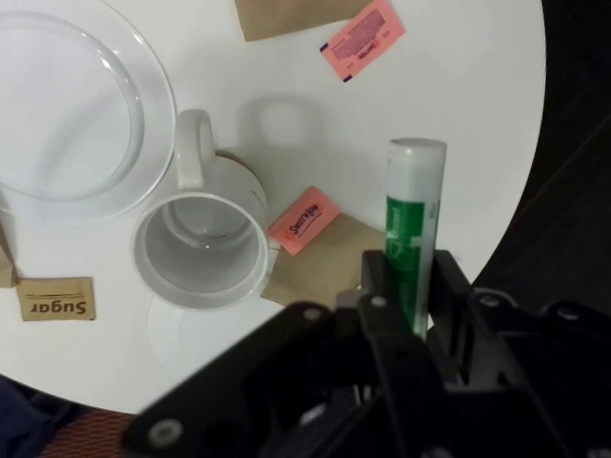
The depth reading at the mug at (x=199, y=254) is 40 cm.
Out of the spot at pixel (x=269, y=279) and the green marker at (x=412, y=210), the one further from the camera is the spot at pixel (x=269, y=279).
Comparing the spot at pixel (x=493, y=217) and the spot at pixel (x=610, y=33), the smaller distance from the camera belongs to the spot at pixel (x=493, y=217).
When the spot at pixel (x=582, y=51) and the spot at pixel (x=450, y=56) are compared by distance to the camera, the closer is the spot at pixel (x=450, y=56).
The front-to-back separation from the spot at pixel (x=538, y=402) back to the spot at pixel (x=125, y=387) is 42 cm.
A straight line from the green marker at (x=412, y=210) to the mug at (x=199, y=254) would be 28 cm long.
